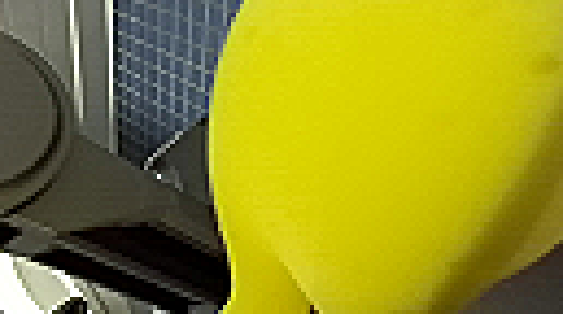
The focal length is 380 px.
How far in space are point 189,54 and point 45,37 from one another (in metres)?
0.392

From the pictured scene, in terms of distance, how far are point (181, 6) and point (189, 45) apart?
3.64 inches

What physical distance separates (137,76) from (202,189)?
64.1 centimetres

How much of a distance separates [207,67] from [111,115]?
481 millimetres

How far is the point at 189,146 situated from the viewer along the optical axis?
59.2cm

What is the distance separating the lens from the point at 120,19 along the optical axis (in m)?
1.049

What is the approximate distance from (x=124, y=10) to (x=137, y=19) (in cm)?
5.8

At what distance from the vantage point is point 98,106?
116.7cm

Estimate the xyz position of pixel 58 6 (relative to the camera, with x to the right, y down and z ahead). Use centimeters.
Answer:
(-57.2, -38.7, 96.1)

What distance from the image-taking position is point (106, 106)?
118.8cm

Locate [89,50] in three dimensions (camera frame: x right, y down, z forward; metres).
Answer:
(-0.544, -0.303, 1.066)

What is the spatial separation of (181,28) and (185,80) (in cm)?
12.9

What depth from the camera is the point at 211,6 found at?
0.842 meters

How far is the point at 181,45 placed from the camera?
0.937m

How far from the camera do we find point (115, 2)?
1034 millimetres

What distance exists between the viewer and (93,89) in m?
1.132

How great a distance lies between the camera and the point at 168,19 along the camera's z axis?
0.936 metres

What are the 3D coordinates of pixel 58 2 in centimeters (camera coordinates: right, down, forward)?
(-56.9, -39.7, 95.6)
